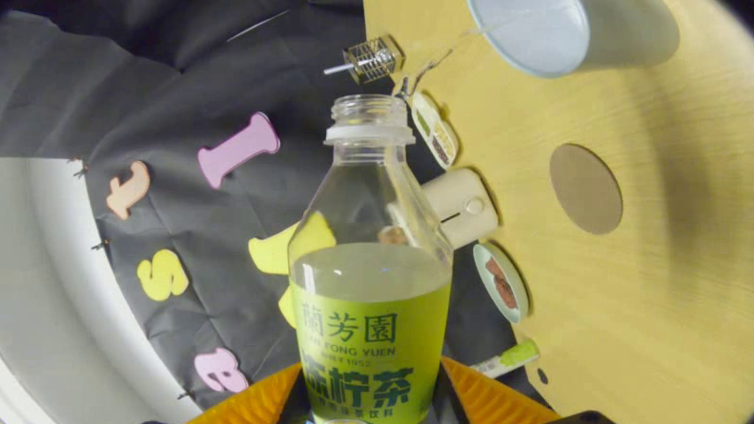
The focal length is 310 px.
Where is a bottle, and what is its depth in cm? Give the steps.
Location: (369, 251)
Opposite edges: (292, 283), (449, 283)
Apparent size = 449 - 292 = 157 px
True size: about 4.9 cm
Depth = focal length * true size / apparent size = 310 * 4.9 / 157 = 9.7 cm
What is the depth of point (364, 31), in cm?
70.2
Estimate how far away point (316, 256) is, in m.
0.091
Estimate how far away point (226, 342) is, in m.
0.908
